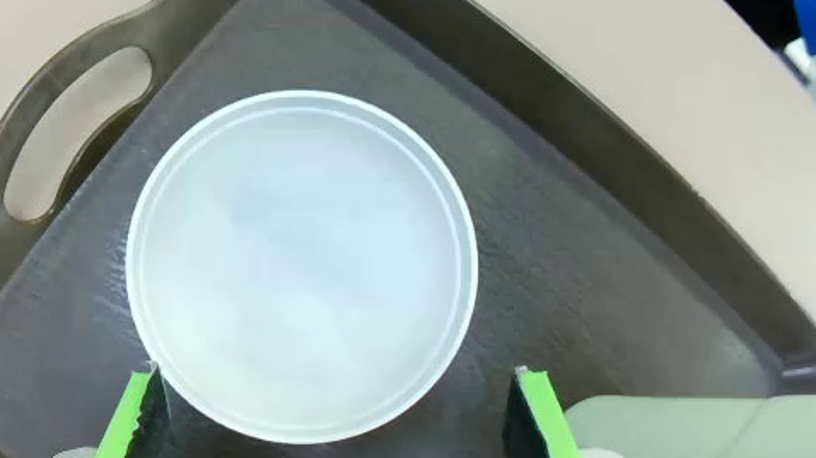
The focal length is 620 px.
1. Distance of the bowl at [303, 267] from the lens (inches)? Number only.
9.4
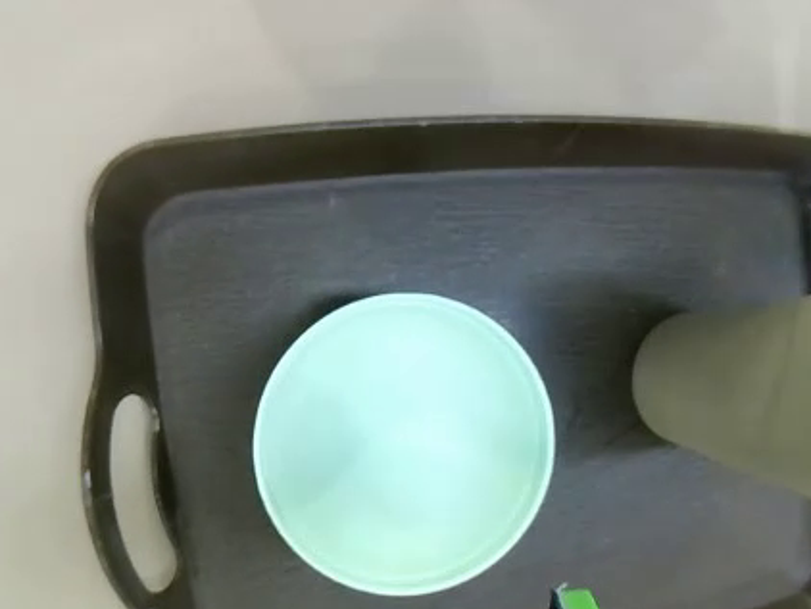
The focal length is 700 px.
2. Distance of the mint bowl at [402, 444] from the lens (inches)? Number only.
11.9
